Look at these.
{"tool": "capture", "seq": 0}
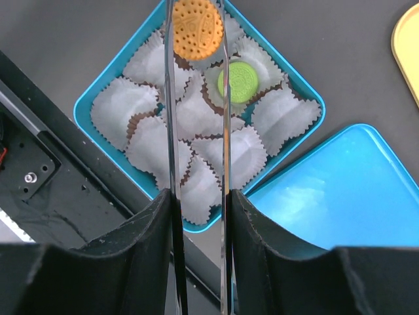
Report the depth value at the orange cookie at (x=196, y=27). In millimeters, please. ~193 mm
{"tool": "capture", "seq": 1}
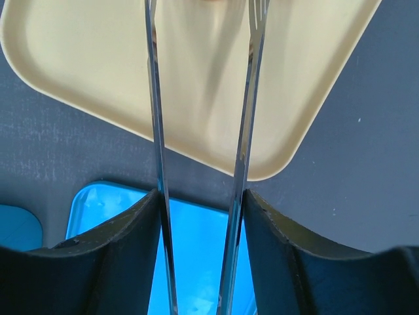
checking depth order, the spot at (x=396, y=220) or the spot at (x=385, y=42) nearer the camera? the spot at (x=385, y=42)
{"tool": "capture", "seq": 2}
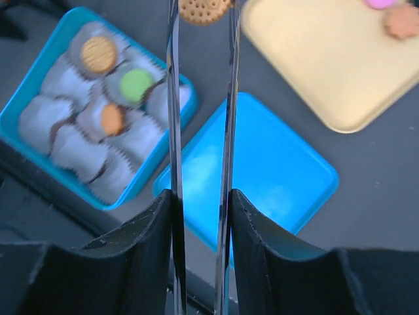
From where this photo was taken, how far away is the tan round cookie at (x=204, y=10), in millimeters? ~174 mm
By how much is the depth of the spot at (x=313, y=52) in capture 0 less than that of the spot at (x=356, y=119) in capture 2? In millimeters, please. 58 mm
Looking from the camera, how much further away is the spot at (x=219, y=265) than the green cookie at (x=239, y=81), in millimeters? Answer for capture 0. ~55 mm
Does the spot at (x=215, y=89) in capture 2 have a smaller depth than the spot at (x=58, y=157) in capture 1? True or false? false
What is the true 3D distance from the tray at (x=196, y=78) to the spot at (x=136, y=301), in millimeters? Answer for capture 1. ~151 mm
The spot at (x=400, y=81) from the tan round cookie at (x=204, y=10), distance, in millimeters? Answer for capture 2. ~297 mm
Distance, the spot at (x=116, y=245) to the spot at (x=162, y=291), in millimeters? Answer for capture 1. ~200 mm
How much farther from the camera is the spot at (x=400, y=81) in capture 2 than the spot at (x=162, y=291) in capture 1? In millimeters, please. 86 mm
